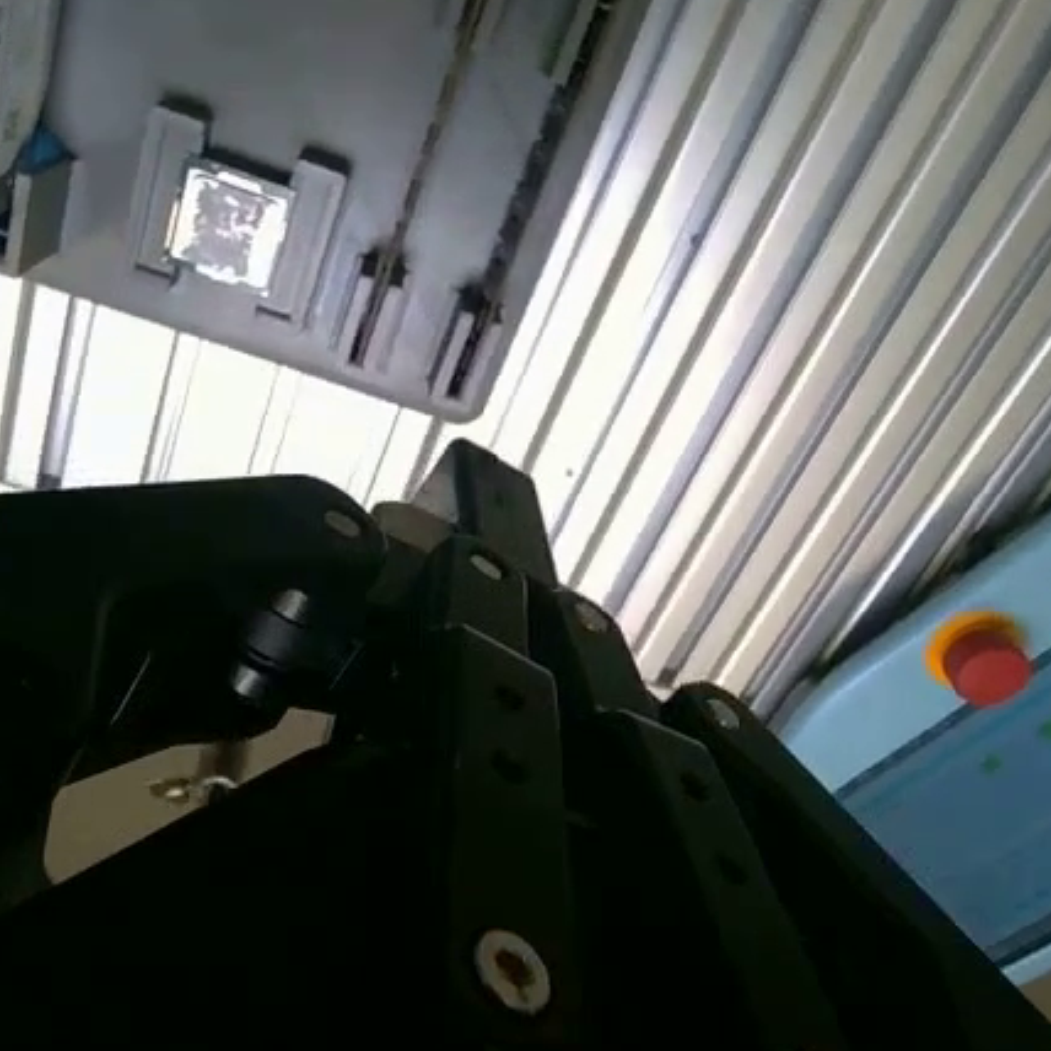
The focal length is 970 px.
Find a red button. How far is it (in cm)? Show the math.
Pixel: (988, 669)
Endpoints: (954, 689), (1017, 646)
Size in the image = √((1017 − 954)² + (689 − 646)²) = 76 px
Actual size ≈ 2.7 cm
Distance from the camera = focal length × actual size ÷ size in the image = 970 × 2.7 ÷ 76 = 34.5 cm
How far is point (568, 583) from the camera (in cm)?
41.1
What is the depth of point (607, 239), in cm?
34.0
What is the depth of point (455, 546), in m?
0.12
